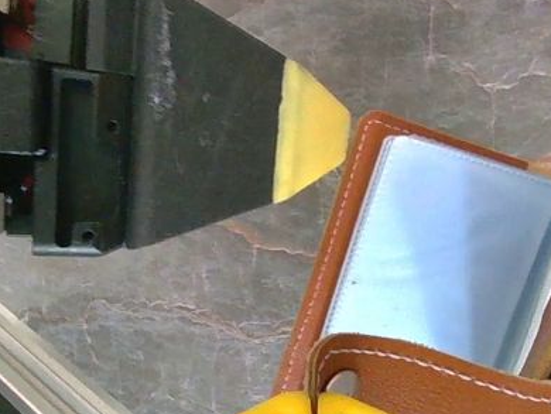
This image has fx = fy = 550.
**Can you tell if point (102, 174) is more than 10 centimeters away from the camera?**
Yes

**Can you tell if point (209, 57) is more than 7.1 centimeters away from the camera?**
Yes

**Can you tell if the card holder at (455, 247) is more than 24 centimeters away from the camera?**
No

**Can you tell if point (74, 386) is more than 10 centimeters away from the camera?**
Yes

